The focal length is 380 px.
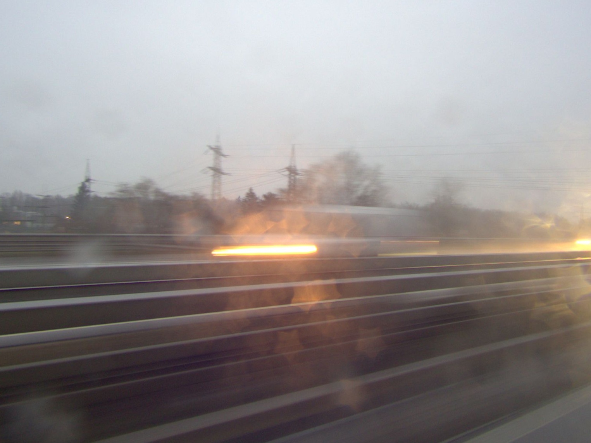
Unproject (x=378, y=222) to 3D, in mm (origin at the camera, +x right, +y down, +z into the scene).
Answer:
(2132, 18, 9984)

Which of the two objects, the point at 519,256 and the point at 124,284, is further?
the point at 519,256

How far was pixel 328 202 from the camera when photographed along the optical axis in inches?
1849

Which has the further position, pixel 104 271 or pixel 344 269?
pixel 344 269

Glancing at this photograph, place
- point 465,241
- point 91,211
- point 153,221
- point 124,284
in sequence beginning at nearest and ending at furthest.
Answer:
point 124,284 → point 91,211 → point 153,221 → point 465,241

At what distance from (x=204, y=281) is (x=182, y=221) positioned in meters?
16.7

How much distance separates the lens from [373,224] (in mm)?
10110

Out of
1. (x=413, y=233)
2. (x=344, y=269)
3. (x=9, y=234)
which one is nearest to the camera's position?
(x=344, y=269)

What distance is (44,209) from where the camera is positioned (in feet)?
54.5

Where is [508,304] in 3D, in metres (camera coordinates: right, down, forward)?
(2.54, 0.95, 4.73)

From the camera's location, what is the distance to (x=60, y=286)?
3504mm

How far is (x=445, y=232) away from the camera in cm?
1095

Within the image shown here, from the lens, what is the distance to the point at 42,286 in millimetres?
3377

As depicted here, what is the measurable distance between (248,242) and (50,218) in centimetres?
1021

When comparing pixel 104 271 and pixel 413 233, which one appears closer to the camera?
pixel 104 271

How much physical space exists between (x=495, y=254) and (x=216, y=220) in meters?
16.5

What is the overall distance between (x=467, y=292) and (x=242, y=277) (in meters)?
4.29

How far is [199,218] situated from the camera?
69.3ft

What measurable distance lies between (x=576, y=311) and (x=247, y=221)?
17.7 metres

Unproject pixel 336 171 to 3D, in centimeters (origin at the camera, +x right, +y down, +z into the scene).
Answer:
(505, -591, 4743)

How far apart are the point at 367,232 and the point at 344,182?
127ft

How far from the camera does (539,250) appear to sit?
26.9 ft

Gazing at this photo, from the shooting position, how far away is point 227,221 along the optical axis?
21.9m
